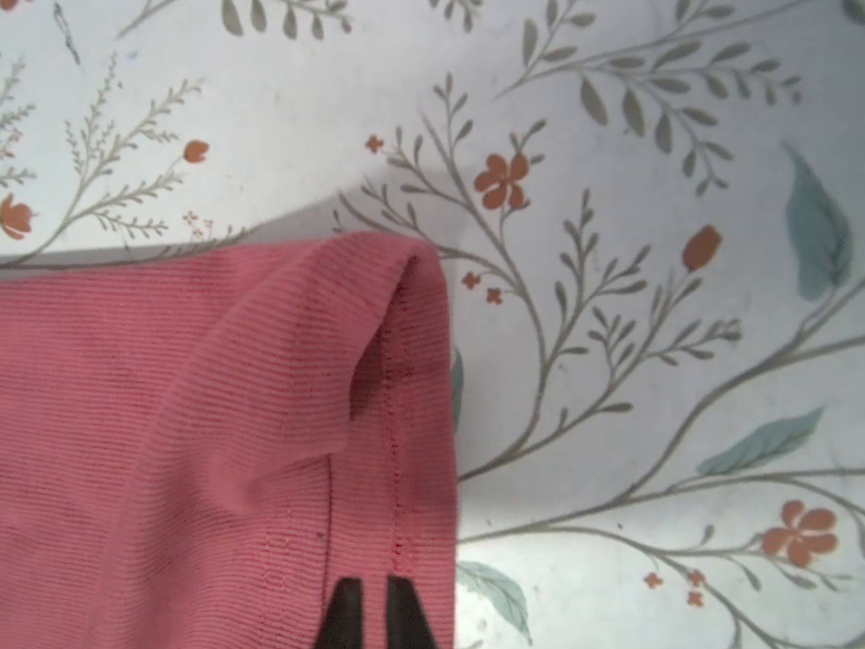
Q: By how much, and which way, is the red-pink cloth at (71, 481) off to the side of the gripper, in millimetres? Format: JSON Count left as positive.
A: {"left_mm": 88}
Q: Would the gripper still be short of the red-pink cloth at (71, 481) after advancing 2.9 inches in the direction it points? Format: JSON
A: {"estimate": false}
